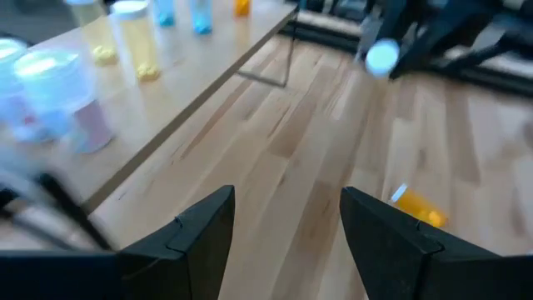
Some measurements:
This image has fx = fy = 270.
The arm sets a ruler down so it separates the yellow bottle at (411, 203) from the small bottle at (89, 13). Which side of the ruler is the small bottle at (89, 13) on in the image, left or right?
Left
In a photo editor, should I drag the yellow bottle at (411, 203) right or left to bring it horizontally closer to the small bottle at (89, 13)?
Left
